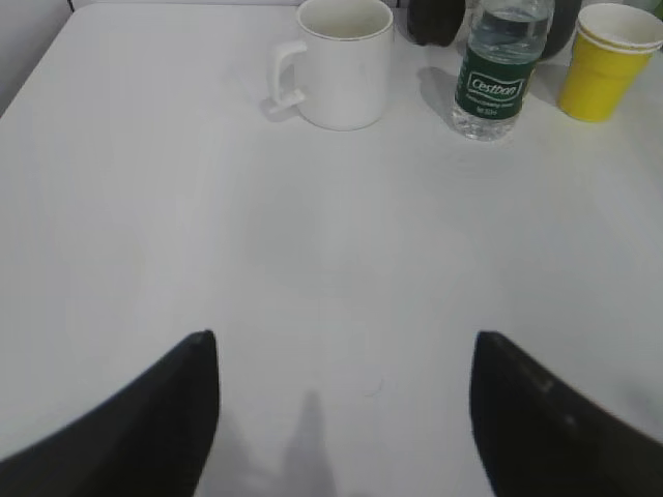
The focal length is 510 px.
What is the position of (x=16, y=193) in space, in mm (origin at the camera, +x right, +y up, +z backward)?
(-246, 29, -401)

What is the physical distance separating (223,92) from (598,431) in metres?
0.47

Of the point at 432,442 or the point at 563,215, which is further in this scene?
the point at 563,215

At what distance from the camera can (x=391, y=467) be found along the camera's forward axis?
271mm

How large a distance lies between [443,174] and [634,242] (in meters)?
0.15

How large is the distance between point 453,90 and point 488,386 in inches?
17.42

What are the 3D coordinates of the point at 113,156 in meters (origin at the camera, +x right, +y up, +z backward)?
(-0.184, 0.062, -0.432)

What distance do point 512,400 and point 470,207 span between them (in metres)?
0.32

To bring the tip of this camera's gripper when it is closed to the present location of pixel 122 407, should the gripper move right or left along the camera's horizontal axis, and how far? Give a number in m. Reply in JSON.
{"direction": "left", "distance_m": 0.036}

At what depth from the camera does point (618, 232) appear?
1.259ft

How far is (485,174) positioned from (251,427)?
10.69 inches

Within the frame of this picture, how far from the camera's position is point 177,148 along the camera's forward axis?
1.444 ft

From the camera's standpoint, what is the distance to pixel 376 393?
297 millimetres

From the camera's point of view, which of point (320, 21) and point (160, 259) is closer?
point (160, 259)

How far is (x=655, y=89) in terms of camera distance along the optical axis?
1.680 feet

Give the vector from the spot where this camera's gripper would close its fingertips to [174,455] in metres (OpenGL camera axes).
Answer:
(-0.031, -0.009, 0.027)

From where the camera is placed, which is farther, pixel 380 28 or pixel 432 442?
pixel 380 28

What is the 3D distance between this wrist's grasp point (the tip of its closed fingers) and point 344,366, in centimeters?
19.5

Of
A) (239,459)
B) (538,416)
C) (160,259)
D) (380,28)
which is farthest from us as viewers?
(380,28)

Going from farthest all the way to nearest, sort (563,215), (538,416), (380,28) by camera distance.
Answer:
(380,28) > (563,215) > (538,416)

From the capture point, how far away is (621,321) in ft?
1.09

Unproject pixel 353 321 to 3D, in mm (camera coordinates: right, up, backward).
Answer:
(14, -59, -329)

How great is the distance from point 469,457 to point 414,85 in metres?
0.36

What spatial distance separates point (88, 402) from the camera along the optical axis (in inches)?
11.48

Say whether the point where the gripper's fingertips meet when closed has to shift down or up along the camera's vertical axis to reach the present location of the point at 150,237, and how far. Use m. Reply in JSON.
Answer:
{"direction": "up", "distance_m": 0.026}

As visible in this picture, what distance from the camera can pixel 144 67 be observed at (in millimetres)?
522

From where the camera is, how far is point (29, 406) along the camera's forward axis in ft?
0.95
